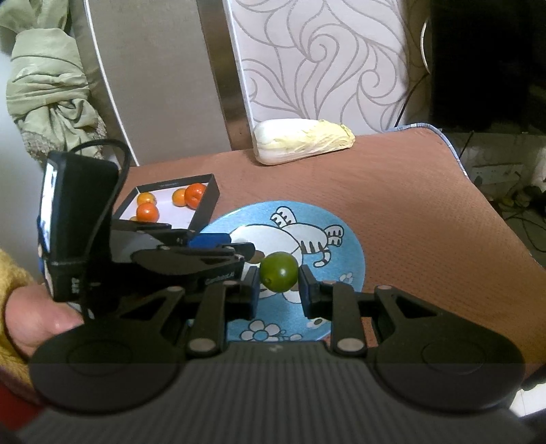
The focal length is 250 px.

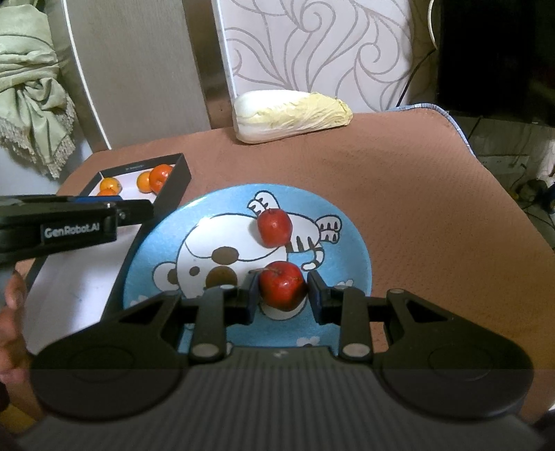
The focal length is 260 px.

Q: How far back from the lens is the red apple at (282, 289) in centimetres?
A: ~12.6 cm.
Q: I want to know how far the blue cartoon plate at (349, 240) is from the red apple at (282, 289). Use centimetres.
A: ~10.0 cm.
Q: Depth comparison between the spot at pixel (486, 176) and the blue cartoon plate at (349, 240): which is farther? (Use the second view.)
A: The spot at pixel (486, 176).
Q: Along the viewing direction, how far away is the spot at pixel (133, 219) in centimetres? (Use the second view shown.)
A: ~16.5 cm.
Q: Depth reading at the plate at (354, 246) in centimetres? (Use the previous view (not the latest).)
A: ~26.1 cm.
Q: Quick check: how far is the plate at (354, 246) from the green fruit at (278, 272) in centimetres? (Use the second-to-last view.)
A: ~14.9 cm.
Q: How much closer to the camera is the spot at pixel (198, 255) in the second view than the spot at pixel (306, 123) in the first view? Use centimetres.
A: 21.1 cm.
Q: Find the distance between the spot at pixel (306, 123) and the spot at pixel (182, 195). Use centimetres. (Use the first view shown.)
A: ~25.8 cm.
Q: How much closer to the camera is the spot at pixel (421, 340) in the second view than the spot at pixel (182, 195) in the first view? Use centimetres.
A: 35.0 cm.
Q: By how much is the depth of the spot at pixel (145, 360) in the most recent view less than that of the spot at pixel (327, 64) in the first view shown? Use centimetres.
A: 48.4 cm.
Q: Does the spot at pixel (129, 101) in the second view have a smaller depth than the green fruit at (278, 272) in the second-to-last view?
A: No.
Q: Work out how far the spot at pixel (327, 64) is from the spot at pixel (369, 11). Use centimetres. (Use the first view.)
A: ~18.5 cm.
